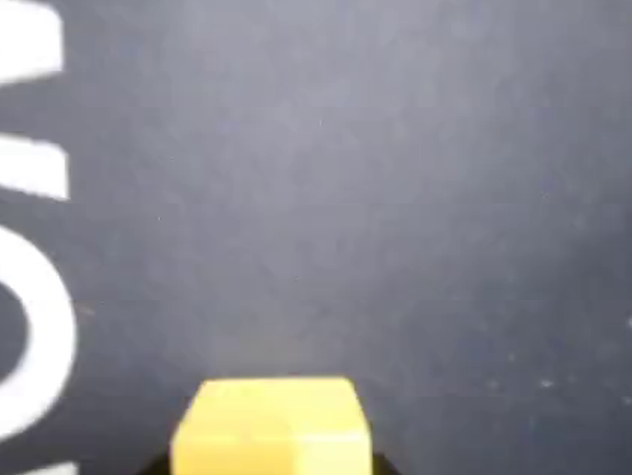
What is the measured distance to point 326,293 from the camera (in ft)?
0.339

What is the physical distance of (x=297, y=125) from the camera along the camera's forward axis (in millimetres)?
100

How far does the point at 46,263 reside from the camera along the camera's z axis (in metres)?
0.094

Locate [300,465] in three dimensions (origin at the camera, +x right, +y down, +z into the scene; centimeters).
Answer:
(-0.2, 3.7, 8.3)

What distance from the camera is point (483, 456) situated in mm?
112

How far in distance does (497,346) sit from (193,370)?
0.204 ft

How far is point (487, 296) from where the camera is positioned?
0.109m

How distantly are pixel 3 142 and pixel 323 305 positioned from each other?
66mm

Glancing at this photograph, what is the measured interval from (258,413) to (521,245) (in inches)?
2.45

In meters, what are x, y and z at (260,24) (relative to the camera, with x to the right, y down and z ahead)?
(-0.010, -0.039, 0.099)

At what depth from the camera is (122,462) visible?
101mm

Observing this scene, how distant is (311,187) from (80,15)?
0.168 ft

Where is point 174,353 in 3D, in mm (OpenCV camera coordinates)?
(-28, 23, 100)

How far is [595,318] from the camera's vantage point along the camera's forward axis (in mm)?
113

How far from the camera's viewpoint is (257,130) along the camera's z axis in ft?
0.325

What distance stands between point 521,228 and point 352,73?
46mm

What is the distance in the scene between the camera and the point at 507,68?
107mm

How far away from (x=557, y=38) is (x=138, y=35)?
8.1cm
